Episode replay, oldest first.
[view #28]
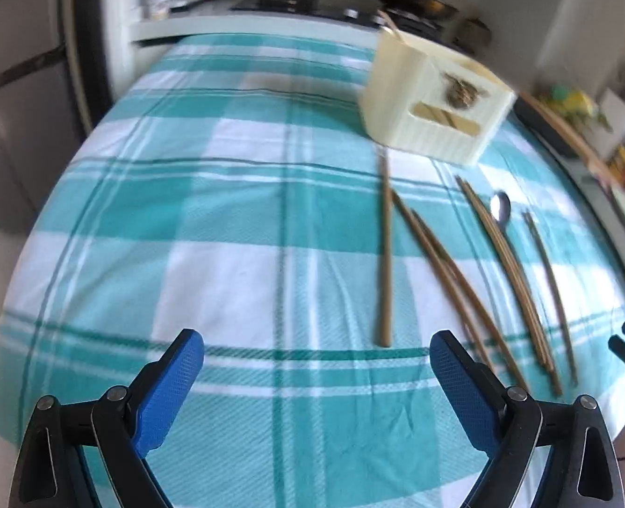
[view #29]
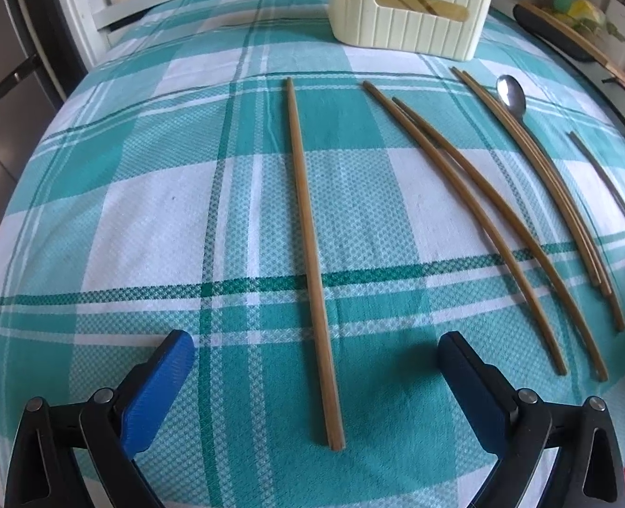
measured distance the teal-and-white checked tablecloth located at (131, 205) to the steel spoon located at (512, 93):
12.1 in.
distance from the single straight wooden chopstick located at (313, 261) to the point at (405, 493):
4.2 in.
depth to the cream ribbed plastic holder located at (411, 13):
7.5 in.
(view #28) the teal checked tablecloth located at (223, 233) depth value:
8.1 in.
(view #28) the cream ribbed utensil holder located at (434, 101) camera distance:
10.3 in.
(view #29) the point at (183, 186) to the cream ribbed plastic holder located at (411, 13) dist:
10.1 in.
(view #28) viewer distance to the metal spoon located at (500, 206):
10.7 in.
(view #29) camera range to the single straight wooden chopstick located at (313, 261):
4.9 in.
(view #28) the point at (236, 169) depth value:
9.8 in.
